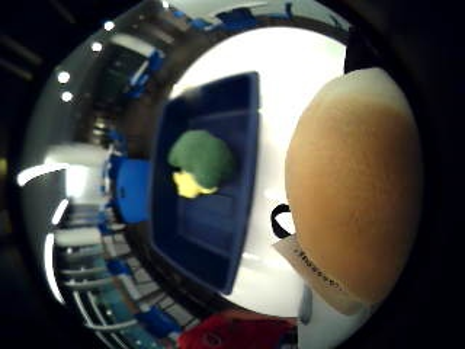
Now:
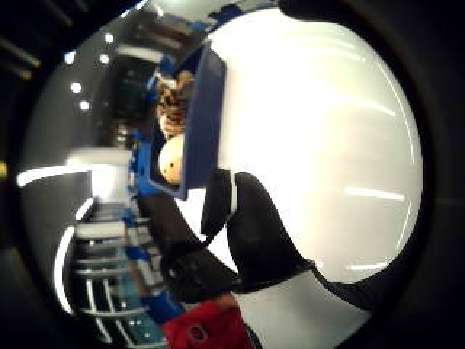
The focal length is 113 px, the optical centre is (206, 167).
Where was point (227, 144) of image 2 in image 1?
[252, 227]
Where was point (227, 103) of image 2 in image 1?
[258, 180]
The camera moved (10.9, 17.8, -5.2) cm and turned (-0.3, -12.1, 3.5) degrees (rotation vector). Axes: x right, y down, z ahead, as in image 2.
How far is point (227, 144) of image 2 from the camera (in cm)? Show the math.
Match in image 1: (252, 227)
Lens distortion: too large to triangulate
Estimated depth: about 25.0 cm
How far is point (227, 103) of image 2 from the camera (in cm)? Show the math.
Match in image 1: (258, 180)
Lens distortion: too large to triangulate
Estimated depth: about 25.6 cm
